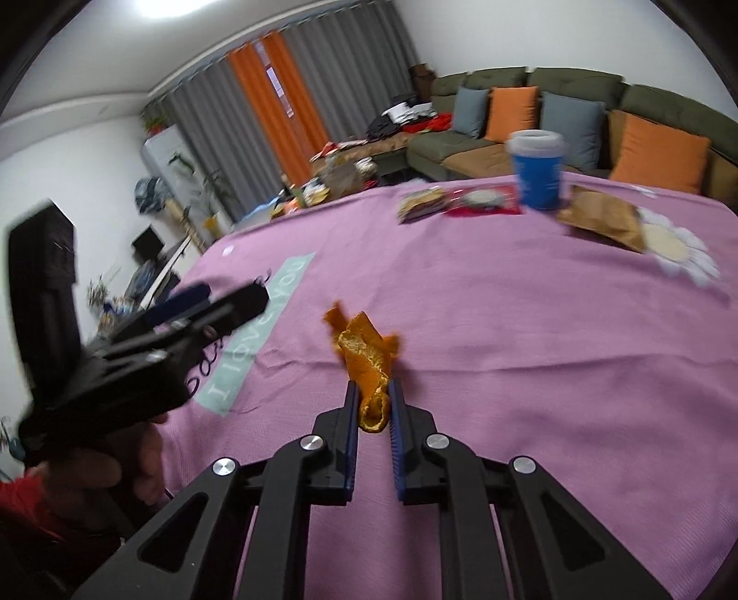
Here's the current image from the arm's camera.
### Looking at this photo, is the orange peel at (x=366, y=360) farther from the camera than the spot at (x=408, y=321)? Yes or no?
No.

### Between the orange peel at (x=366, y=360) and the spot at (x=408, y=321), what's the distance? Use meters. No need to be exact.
I'd say 0.07 meters.

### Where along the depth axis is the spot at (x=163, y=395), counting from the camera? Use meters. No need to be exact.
0.08 meters or so.

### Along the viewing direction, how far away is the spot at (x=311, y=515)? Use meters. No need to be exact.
Looks like 0.12 meters.

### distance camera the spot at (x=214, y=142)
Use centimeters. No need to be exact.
Close to 271 centimeters.

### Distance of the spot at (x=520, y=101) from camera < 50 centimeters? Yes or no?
No.

